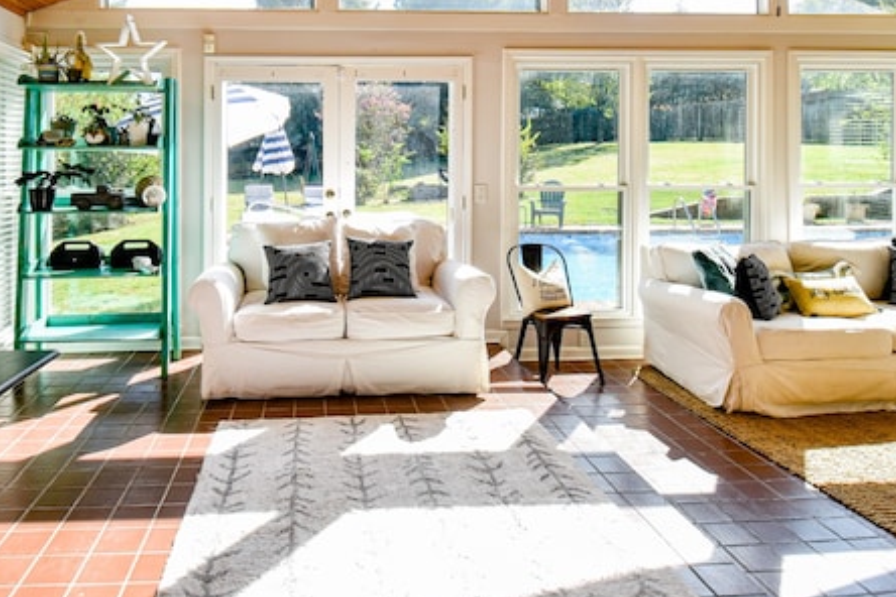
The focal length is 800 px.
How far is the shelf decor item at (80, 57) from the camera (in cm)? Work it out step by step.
Edges: (78, 32), (88, 81)
Physical size ≈ 29.8 cm
Apparent size = √((88 − 78)² + (81 − 32)²) = 50 px
Distance from the camera = focal length × physical size / apparent size = 800 × 29.8 / 50 = 476.8 cm
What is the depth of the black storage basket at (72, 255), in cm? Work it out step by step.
Edges: (47, 260), (103, 257)
Physical size ≈ 33.8 cm
Apparent size = √((103 − 47)² + (260 − 257)²) = 56 px
Distance from the camera = focal length × physical size / apparent size = 800 × 33.8 / 56 = 482.9 cm
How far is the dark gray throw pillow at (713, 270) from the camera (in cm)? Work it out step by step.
Edges: (713, 245), (713, 291)
Physical size ≈ 25.8 cm
Apparent size = 291 − 245 = 46 px
Distance from the camera = focal length × physical size / apparent size = 800 × 25.8 / 46 = 448.7 cm
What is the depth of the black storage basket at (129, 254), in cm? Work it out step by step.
Edges: (109, 255), (161, 253)
Physical size ≈ 31.6 cm
Apparent size = √((161 − 109)² + (255 − 253)²) = 52 px
Distance from the camera = focal length × physical size / apparent size = 800 × 31.6 / 52 = 486.2 cm
